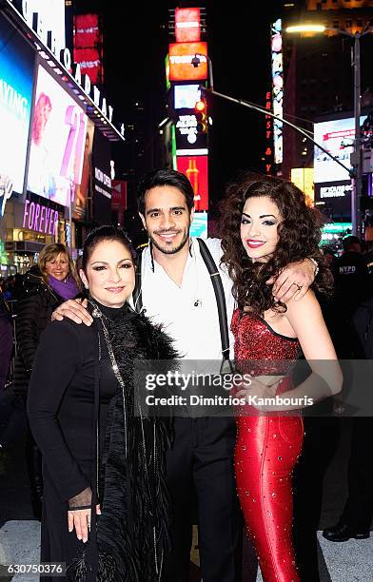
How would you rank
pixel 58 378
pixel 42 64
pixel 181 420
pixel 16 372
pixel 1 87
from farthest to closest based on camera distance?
1. pixel 42 64
2. pixel 1 87
3. pixel 16 372
4. pixel 181 420
5. pixel 58 378

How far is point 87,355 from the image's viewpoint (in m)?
2.78

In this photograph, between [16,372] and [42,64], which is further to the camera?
[42,64]

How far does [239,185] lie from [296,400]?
1.24 m

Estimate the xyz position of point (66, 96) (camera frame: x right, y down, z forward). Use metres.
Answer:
(-6.95, -11.23, 36.03)

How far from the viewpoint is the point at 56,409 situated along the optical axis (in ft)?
8.96

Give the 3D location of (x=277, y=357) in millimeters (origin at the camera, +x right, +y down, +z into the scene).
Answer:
(429, 313, 2949)

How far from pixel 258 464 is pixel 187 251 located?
134 cm

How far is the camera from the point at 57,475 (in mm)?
2686

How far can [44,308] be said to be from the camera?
20.0 feet

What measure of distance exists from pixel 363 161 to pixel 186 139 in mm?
32948

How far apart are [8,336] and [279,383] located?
2556 mm

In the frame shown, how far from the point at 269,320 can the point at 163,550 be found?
121 cm

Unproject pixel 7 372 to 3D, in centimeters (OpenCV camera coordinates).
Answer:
(-140, 63, 487)

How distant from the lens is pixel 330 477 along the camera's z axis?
6.28m

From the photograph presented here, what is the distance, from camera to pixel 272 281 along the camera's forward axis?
120 inches

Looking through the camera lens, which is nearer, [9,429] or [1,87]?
[9,429]

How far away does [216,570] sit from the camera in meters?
3.17

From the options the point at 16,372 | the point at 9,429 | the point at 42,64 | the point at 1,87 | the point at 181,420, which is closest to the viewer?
the point at 181,420

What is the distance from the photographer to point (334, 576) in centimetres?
414

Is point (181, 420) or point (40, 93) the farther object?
point (40, 93)

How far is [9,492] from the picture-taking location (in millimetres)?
5992

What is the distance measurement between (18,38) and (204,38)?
119 feet
